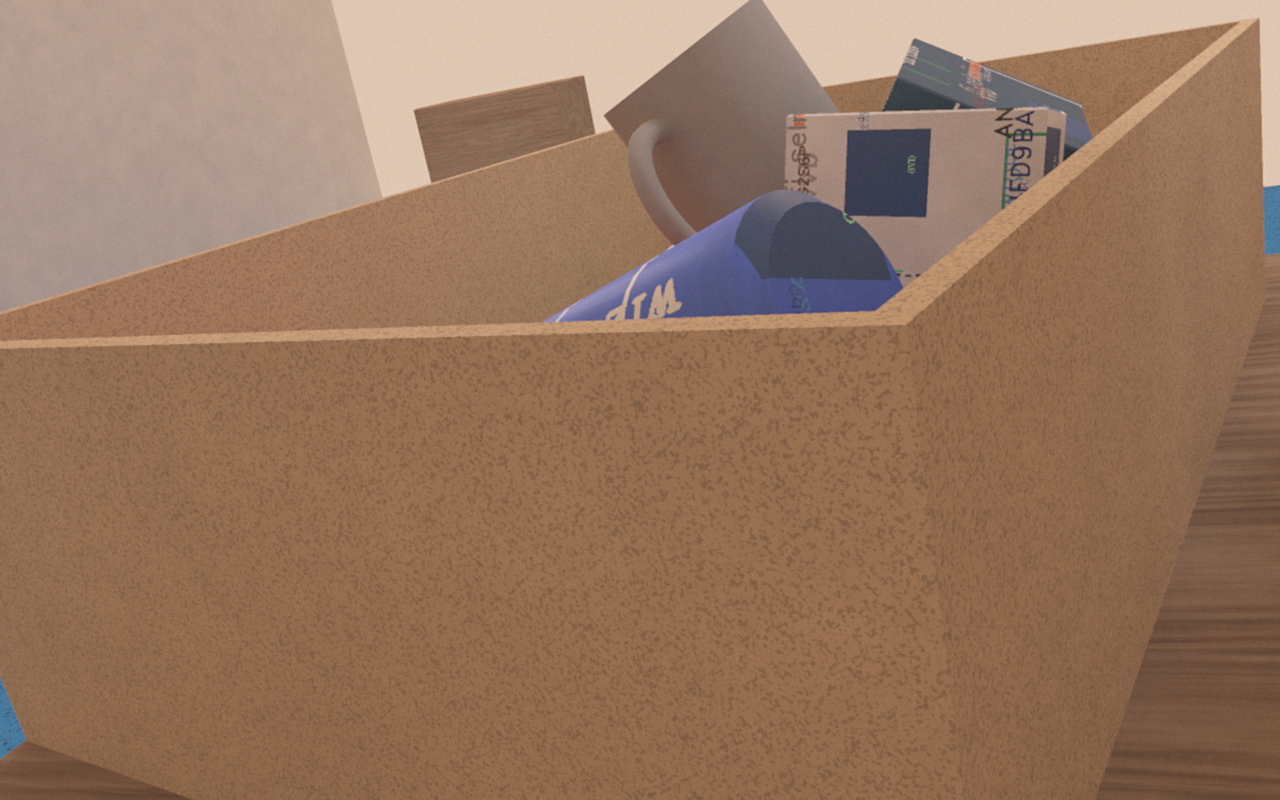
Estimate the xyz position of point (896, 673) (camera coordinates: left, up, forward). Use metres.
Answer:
(-0.049, -0.053, 0.215)

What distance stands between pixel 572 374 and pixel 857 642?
78 millimetres

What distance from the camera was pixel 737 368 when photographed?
0.210 m

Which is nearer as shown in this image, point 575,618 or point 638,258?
point 575,618

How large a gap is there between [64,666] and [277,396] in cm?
20.4

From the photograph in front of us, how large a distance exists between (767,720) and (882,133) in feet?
0.728

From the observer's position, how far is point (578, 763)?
276mm

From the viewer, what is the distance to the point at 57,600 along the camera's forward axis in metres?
0.401

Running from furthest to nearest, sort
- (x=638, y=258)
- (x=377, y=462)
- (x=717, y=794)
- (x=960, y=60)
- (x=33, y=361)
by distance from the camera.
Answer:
(x=638, y=258) > (x=960, y=60) > (x=33, y=361) > (x=377, y=462) > (x=717, y=794)

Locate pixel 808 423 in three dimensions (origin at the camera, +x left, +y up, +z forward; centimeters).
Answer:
(-3.1, -0.4, 20.6)

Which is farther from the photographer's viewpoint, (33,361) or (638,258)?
(638,258)

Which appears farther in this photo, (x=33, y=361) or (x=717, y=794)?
(x=33, y=361)

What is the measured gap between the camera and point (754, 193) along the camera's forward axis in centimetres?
45.6

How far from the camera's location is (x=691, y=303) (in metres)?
0.265

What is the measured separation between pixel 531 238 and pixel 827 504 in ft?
1.740

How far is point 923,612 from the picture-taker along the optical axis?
20.7cm

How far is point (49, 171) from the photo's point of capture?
12.544ft

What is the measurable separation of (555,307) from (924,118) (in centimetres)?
39.4

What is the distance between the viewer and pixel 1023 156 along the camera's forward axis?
0.359 meters

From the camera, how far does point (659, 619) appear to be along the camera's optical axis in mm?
244

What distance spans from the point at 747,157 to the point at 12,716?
90.99 inches

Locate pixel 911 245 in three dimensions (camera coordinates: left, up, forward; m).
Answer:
(-0.093, 0.053, 0.382)

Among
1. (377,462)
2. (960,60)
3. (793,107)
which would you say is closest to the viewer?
(377,462)
